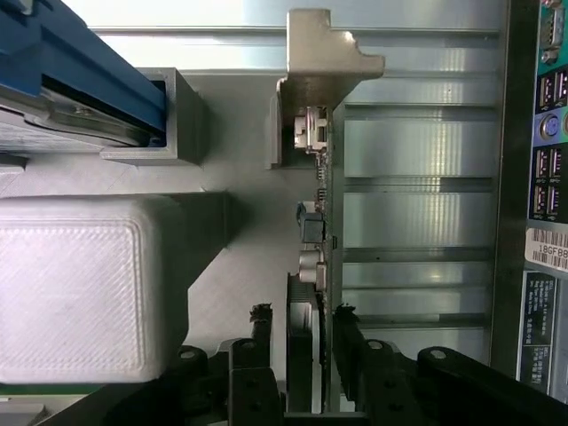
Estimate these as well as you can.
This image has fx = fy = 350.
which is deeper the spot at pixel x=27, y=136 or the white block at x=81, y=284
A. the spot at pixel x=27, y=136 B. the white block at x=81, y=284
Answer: A.
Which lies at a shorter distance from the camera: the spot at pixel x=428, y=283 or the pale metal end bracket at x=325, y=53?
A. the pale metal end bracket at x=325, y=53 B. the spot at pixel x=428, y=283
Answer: A.
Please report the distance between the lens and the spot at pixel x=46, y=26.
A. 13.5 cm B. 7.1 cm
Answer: B.
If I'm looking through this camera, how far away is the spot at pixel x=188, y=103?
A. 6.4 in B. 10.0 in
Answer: A.
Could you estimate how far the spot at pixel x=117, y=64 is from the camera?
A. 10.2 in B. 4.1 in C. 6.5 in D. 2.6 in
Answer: B.
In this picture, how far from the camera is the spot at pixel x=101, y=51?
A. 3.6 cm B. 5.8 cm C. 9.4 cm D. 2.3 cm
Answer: C.
